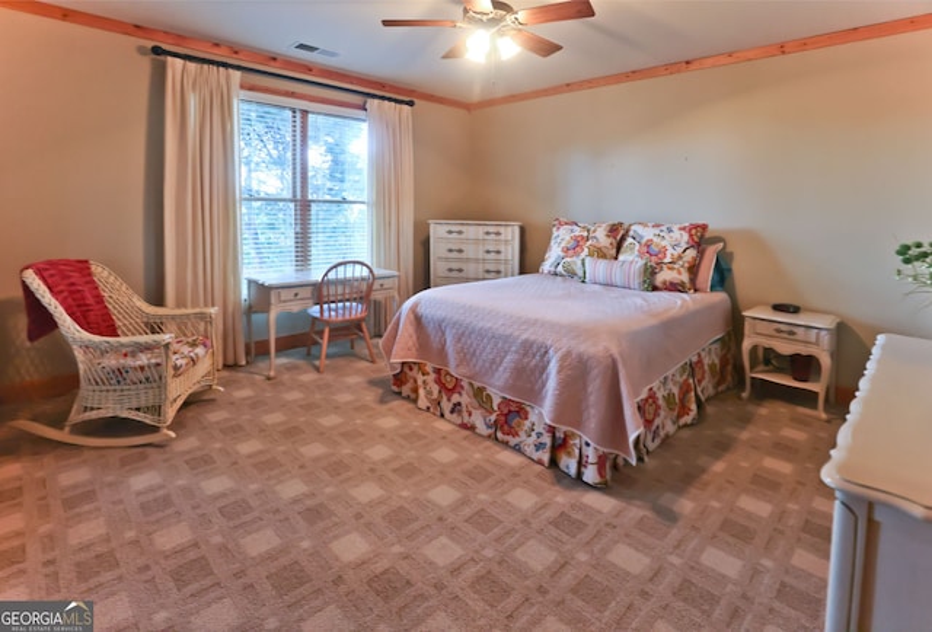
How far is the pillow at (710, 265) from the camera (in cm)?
351.2
